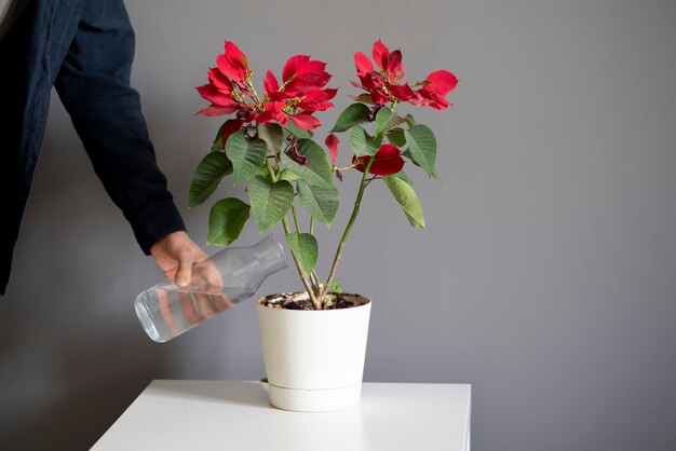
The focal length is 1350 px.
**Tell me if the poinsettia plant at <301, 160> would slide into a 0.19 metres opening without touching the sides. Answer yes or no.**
No

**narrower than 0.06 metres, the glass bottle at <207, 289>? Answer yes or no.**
No

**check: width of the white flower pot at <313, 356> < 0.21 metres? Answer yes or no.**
Yes

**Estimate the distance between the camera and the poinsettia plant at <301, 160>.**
I'd estimate 1.9 metres.

